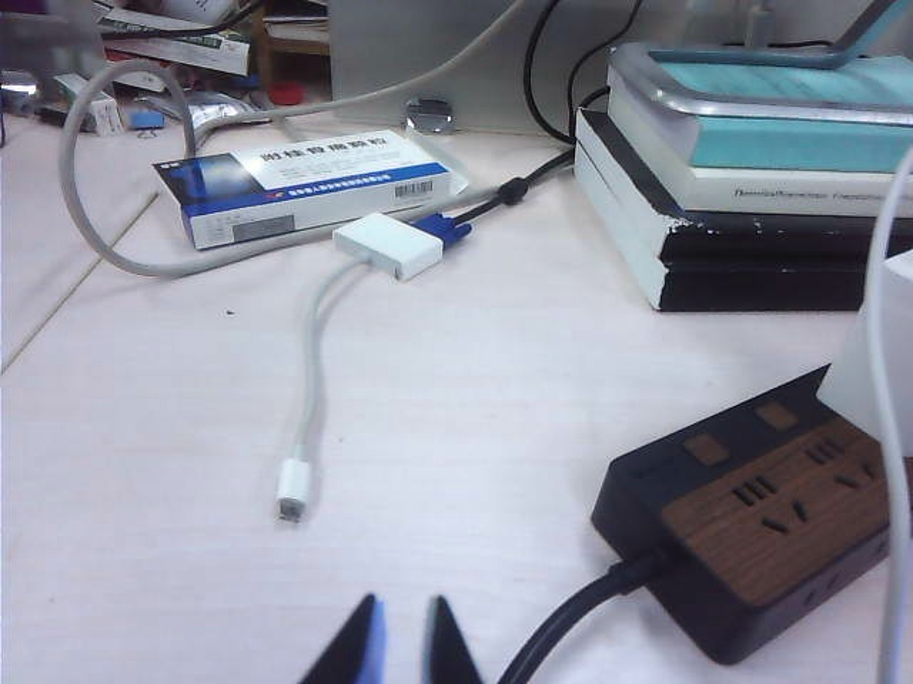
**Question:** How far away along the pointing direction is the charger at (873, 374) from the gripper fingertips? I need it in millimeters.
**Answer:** 153 millimeters.

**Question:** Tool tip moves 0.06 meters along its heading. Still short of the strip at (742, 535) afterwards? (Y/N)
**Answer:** Y.

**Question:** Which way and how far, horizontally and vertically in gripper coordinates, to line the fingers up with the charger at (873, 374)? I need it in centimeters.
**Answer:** Right by 16.5 centimeters; down by 5.4 centimeters.

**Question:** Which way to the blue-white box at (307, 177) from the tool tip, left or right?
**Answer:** Left.

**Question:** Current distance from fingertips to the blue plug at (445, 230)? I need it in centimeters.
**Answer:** 35.1 centimeters.

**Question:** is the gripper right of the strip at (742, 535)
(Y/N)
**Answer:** N.

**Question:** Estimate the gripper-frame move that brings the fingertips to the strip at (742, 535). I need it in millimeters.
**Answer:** Right by 100 millimeters; down by 83 millimeters; forward by 96 millimeters.

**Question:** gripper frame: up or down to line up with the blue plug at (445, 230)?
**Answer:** Down.

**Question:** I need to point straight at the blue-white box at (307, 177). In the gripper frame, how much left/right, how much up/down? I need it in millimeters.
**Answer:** Left by 108 millimeters; down by 39 millimeters.

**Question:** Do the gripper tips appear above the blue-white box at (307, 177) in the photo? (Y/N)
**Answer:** N.

